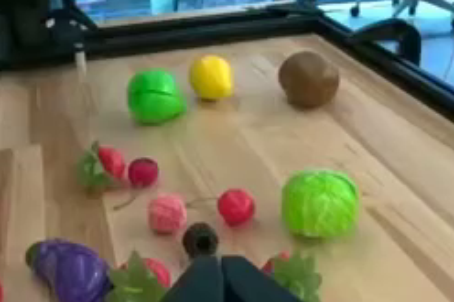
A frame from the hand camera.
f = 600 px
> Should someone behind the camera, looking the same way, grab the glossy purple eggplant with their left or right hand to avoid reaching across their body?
Left.
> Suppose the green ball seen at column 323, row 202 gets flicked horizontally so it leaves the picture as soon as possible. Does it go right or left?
Right.
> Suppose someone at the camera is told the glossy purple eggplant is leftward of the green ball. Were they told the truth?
Yes.
